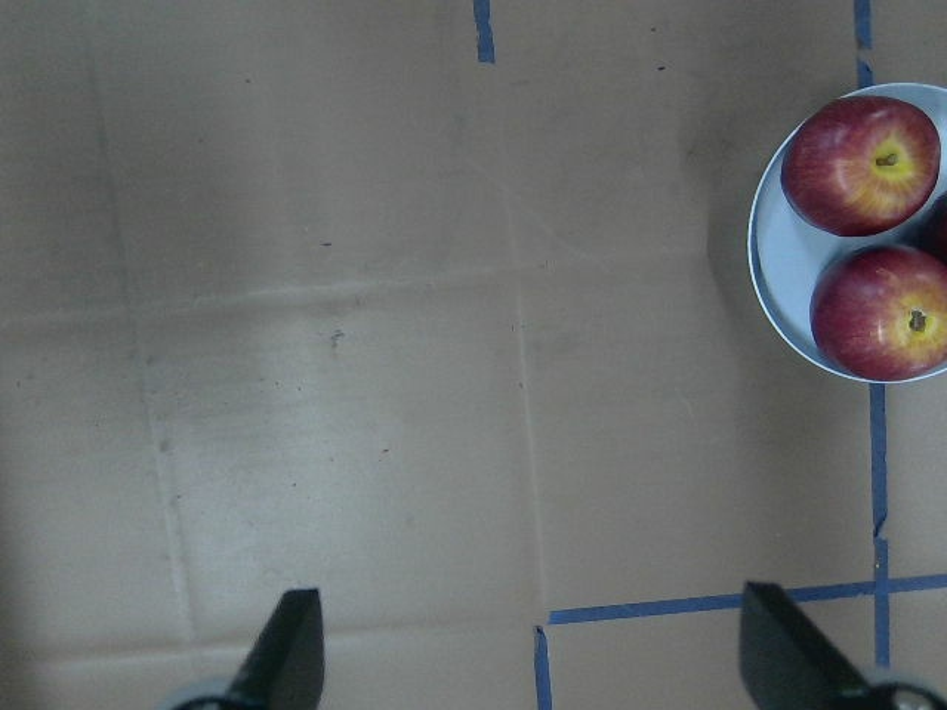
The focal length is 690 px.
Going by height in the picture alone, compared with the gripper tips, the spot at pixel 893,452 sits higher.
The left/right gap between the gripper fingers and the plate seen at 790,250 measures 0.185m to the right.
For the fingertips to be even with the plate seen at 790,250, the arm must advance 0.289m.
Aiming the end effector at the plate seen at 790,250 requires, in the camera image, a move up.
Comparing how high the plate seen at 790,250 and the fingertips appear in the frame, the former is higher.
